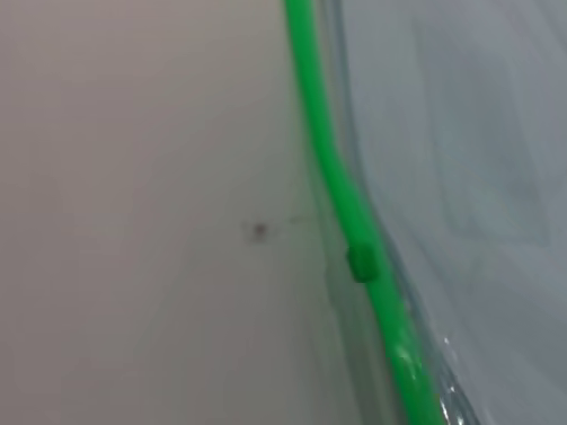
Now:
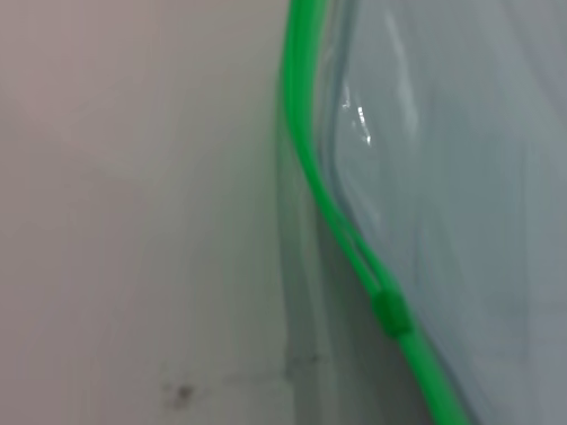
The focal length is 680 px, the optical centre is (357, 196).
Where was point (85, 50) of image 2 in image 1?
out of view
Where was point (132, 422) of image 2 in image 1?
[224, 252]
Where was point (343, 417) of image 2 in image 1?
[392, 249]
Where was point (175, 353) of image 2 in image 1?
[245, 197]
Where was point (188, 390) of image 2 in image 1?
[263, 227]
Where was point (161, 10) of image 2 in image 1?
out of view
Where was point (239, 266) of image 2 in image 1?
[280, 126]
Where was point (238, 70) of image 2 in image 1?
out of view
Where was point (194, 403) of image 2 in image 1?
[270, 237]
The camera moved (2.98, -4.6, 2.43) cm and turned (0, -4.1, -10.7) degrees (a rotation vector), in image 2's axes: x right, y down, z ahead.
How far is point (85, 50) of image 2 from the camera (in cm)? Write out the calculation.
Same point in image 1: out of view, so can't triangulate
Depth ≈ 18.2 cm
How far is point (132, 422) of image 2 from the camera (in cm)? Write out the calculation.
Same point in image 1: (224, 252)
Lens distortion: small
Without the rotation = (224, 252) rotated by (0, 4.1, 10.7) degrees = (266, 230)
Shift in y = 230 - 422 = -192 px
Pixels from centre = 230 - 196 = 34 px
Depth = (focal length × move down - pixels from centre × move ahead) / shift = (680 × (-4.6) - 34 × 2.43) / (-192) = (-3128 - 82.62) / (-192) = -3210.62 / (-192) = 16.7 cm
